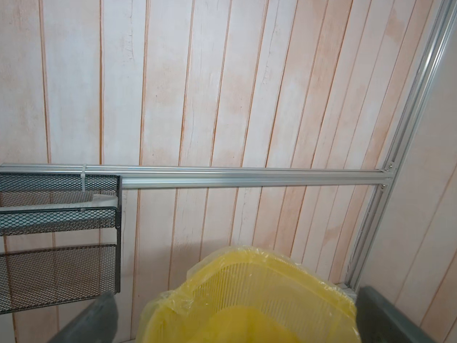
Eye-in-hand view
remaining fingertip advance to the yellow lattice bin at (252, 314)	19.5 cm
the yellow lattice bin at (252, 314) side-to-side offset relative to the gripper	2.4 cm to the right
